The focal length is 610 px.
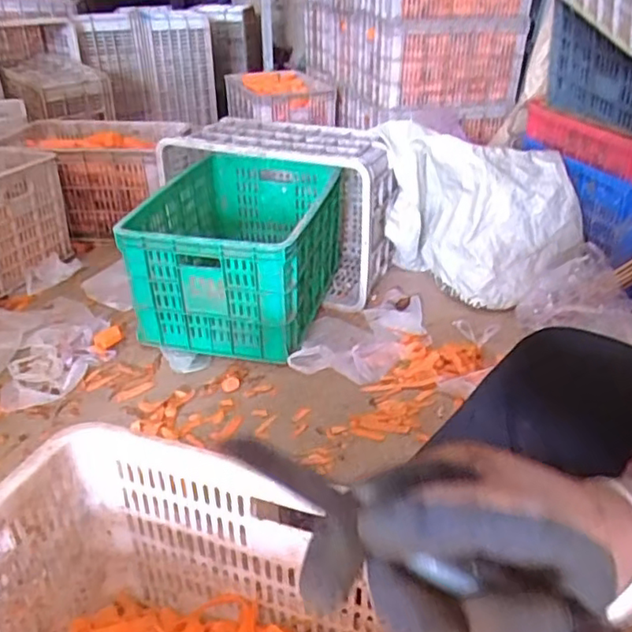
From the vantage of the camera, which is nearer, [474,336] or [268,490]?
[268,490]

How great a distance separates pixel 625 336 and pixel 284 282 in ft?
2.171

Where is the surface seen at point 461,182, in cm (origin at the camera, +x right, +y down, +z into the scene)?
(32.1, -29.5, 134.4)

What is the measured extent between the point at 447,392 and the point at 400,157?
1.844 feet

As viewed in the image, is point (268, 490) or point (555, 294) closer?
point (268, 490)

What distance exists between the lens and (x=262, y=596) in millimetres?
645

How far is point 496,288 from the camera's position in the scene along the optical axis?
135.0 centimetres

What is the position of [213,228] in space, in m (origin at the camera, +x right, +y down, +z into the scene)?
(-0.256, -0.219, 1.513)

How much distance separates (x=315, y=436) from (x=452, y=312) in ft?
1.691

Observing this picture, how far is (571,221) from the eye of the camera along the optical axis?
136.9cm

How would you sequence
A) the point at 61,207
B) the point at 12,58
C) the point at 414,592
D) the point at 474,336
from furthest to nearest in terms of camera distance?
the point at 12,58, the point at 61,207, the point at 474,336, the point at 414,592

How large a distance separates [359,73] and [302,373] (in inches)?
54.16

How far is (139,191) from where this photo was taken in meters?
1.680

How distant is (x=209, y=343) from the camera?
3.946ft

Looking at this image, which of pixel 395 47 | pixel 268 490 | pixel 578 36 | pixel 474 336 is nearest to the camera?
pixel 268 490

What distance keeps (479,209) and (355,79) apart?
105.2cm

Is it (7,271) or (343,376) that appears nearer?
(343,376)

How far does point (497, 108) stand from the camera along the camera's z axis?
204.9 cm

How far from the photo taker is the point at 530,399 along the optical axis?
51.3 cm

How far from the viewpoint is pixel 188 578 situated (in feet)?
2.235

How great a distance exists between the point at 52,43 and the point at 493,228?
7.015 feet

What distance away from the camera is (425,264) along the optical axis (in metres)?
1.491

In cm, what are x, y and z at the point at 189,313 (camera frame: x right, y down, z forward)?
(-24.6, -0.5, 117.9)
